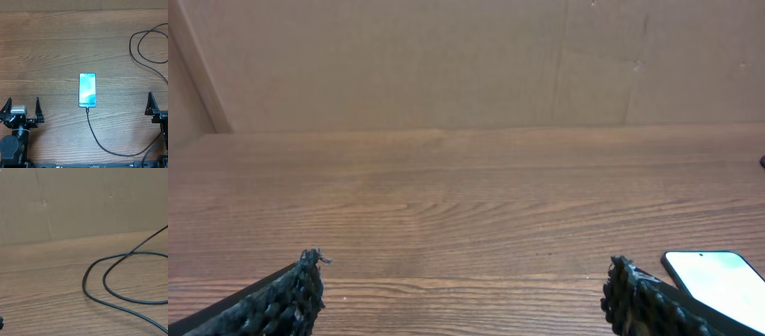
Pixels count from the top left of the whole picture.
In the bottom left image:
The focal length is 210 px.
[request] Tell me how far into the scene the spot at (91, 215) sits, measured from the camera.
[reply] Approximately 61.1 cm
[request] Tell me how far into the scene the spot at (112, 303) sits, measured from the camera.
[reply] Approximately 36.8 cm
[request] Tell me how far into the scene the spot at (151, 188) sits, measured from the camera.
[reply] Approximately 56.1 cm
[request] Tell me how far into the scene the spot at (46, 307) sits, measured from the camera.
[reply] Approximately 38.7 cm
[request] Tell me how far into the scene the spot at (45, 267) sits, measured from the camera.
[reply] Approximately 51.9 cm
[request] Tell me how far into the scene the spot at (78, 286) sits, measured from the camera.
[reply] Approximately 42.8 cm
